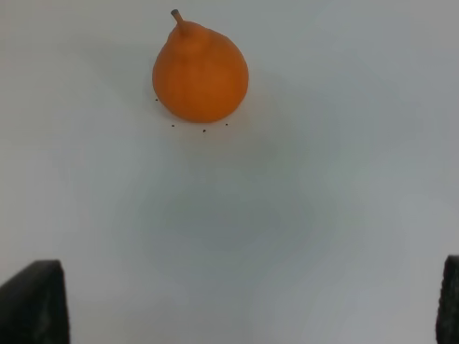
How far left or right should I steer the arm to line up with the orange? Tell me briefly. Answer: From here, 1.8 centimetres left.
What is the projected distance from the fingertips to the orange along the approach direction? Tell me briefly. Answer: 34.0 centimetres more.
